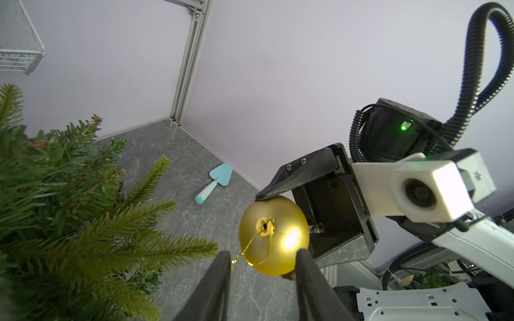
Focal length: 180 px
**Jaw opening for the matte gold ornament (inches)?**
2.1 inches

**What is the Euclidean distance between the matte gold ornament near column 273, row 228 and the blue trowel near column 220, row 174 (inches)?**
20.6 inches

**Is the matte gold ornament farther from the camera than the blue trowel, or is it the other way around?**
the blue trowel

